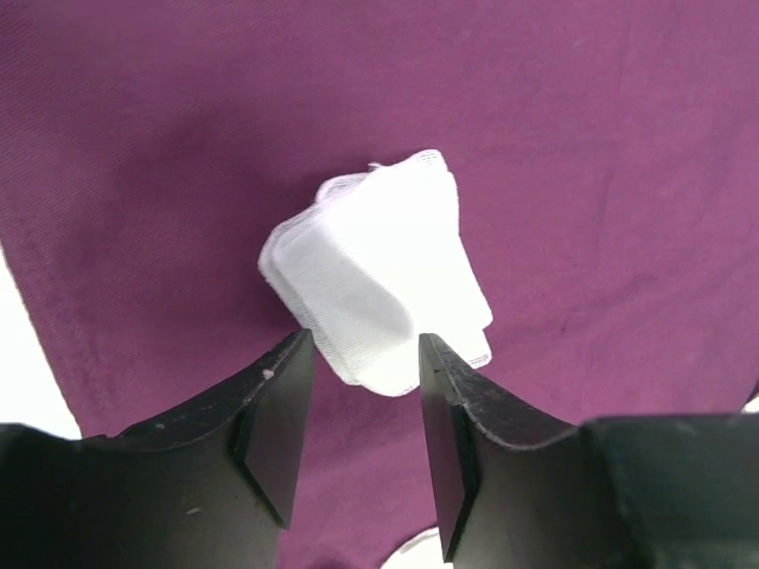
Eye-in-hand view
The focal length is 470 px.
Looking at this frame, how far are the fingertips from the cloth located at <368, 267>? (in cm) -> 2.4
